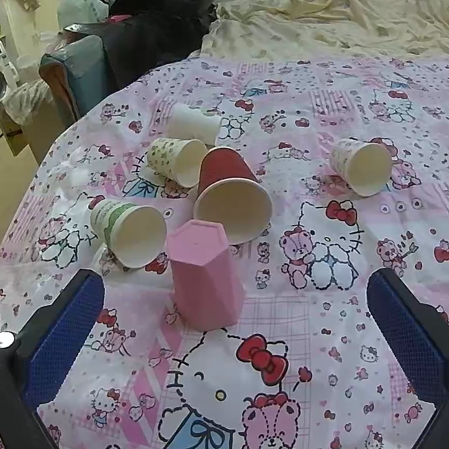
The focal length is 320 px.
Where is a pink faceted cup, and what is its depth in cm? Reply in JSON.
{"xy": [203, 275], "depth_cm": 23.6}
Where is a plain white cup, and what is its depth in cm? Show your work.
Pixel: (193, 123)
Opposite edges: (168, 118), (219, 130)
Span in the image = √((219 - 168)² + (130 - 118)²) = 52 px
Real span ≈ 8.9 cm
Distance from the camera = focal length · real span / span in the image = 320 · 8.9 / 52 = 54.8 cm
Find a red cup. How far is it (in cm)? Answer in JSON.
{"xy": [228, 194], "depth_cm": 33.9}
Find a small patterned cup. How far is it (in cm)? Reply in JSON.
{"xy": [360, 164], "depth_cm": 37.4}
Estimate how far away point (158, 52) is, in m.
1.085
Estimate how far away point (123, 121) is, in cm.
60.1
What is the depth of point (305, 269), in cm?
32.0
